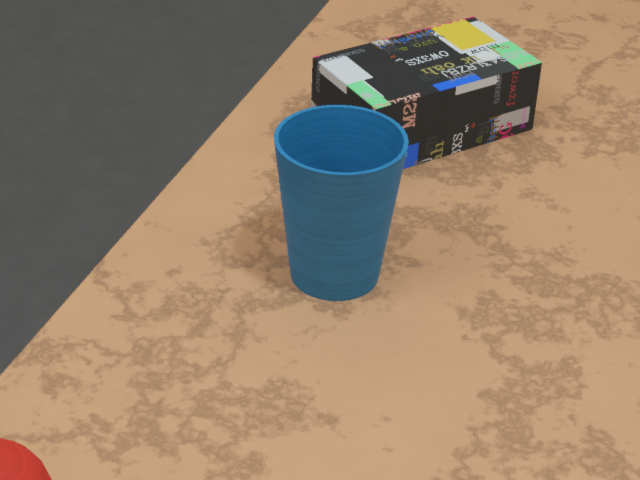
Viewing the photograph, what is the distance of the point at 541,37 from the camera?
1.29 metres

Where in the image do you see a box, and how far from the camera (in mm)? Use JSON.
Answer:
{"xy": [436, 86], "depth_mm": 1070}

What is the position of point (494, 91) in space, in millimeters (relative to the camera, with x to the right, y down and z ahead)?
(139, -119, 1099)

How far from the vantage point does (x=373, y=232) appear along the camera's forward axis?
0.92 metres

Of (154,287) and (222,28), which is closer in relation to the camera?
(154,287)

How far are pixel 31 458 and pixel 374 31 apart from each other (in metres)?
0.66

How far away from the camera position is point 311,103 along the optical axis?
1128 mm

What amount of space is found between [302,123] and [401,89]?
0.494 ft

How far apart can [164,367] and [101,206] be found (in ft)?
5.03

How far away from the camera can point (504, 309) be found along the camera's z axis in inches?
37.31

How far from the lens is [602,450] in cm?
83.7

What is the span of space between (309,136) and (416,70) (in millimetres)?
178

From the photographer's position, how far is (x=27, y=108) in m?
2.65

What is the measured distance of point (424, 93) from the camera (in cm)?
106.1

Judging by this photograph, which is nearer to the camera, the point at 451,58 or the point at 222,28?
the point at 451,58

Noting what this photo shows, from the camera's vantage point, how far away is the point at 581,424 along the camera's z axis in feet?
2.81

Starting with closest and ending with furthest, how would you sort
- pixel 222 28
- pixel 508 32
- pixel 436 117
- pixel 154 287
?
pixel 154 287, pixel 436 117, pixel 508 32, pixel 222 28

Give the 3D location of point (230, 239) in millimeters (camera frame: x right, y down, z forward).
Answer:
(-65, 0, 1005)
